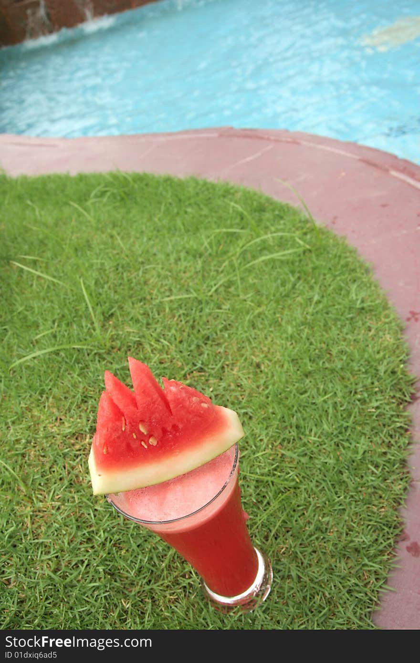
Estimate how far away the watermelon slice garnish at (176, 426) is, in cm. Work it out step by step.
Opposite edges: (94, 433), (244, 433)
Real size ≈ 8.7 cm
Apparent size = 244 - 94 = 150 px
Focal length ≈ 530 px
Distance from the camera = focal length · real size / apparent size = 530 · 8.7 / 150 = 30.7 cm
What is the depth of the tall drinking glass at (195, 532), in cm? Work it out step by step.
Opposite edges: (197, 469), (253, 609)
Real size ≈ 9.5 cm
Apparent size = √((253 - 197)² + (609 - 469)²) = 151 px
Distance from the camera = focal length · real size / apparent size = 530 · 9.5 / 151 = 33.3 cm
